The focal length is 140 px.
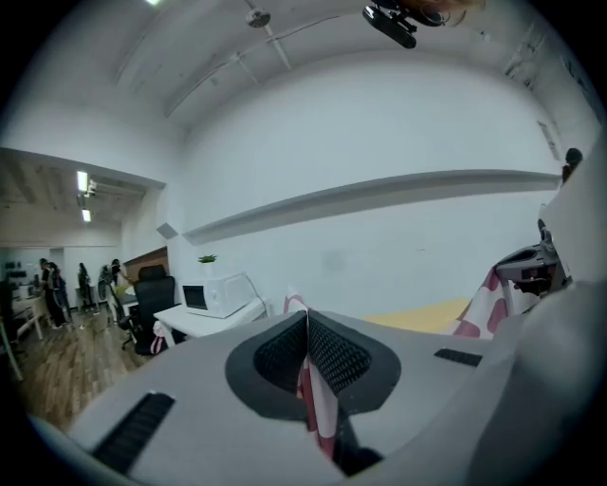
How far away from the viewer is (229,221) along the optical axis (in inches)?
50.86

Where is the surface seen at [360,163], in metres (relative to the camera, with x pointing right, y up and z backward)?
(0.385, 0.519, -0.838)

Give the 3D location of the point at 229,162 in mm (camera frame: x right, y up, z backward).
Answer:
(-694, 758, -1175)

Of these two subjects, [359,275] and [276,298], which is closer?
[359,275]

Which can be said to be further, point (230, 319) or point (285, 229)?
point (285, 229)

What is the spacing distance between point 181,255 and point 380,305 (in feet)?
6.716

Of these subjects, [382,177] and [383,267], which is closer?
[382,177]

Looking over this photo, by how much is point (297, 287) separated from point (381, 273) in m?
0.649

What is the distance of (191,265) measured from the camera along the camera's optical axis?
4.700ft

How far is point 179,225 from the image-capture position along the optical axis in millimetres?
1349

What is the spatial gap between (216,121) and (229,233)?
4.817ft

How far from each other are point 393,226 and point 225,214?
1361 millimetres

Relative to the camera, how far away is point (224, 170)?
119.4 cm

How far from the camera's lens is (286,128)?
1003 mm

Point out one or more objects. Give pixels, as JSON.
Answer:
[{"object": "fabric", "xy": [314, 403]}]

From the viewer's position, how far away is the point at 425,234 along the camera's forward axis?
83.2 centimetres

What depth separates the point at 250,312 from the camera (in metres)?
0.862

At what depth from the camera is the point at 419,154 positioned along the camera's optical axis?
702 mm
